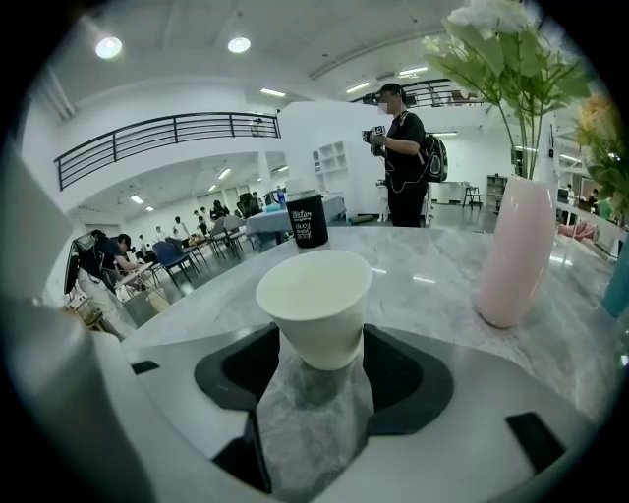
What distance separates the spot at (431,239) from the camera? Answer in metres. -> 0.261m.
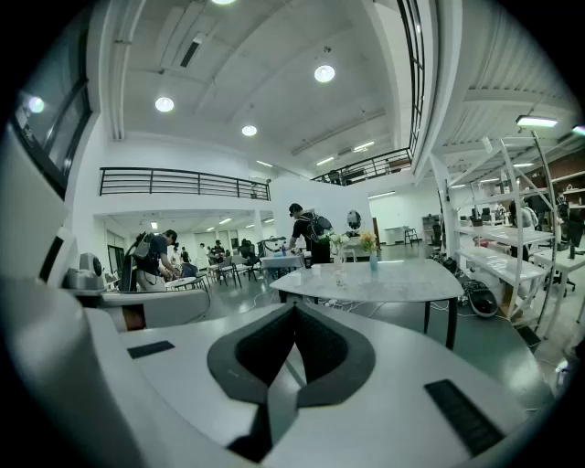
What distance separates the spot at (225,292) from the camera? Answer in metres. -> 2.933m.
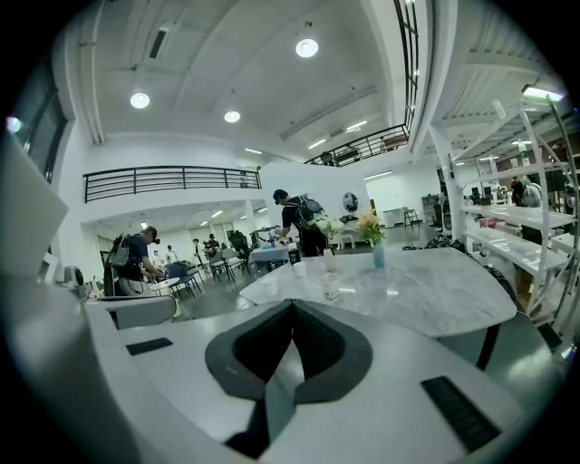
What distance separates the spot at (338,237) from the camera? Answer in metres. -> 3.957m.
